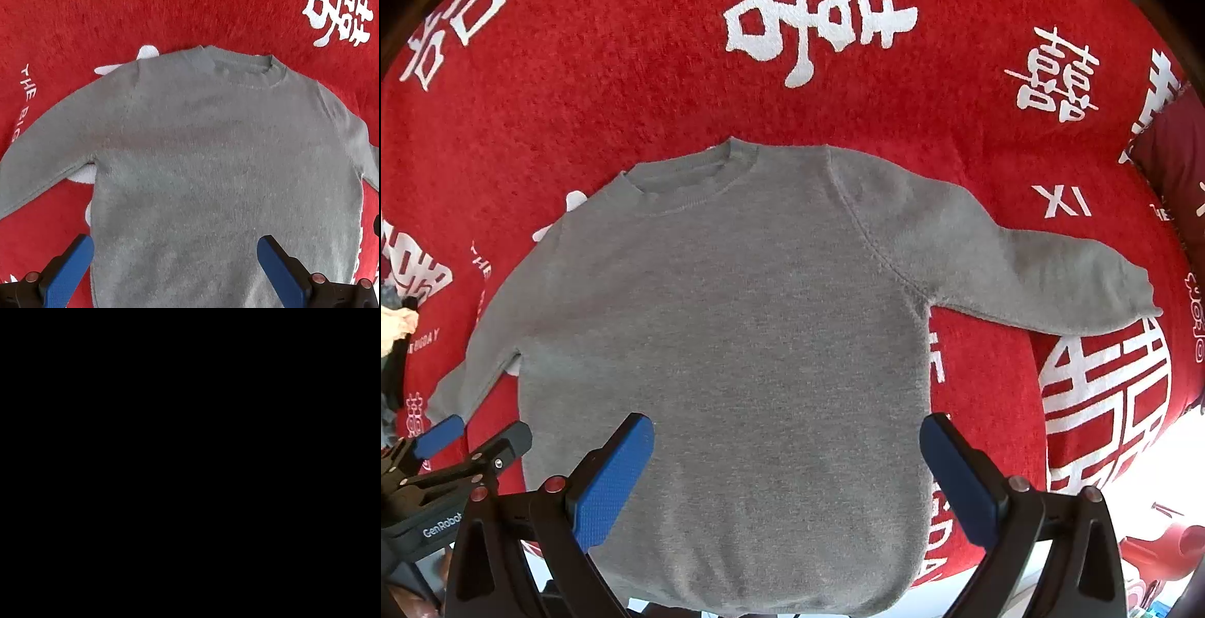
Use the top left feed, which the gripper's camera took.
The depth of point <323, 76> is 32.4 centimetres.
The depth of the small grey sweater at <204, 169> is 22.8 centimetres.
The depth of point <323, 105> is 29.3 centimetres.
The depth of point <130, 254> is 18.8 centimetres.
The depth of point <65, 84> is 29.0 centimetres.
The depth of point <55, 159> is 22.2 centimetres.
